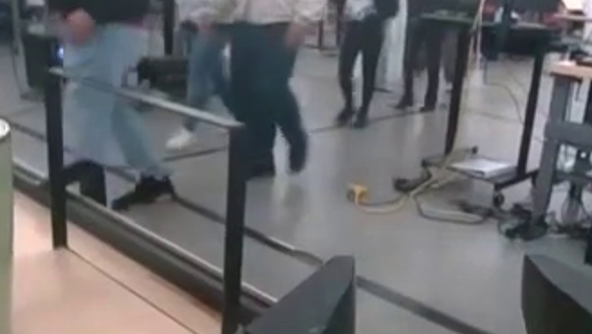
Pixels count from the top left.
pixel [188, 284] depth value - 0.50 m.
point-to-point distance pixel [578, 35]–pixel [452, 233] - 1.33 m.
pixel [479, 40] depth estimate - 3.06 m.
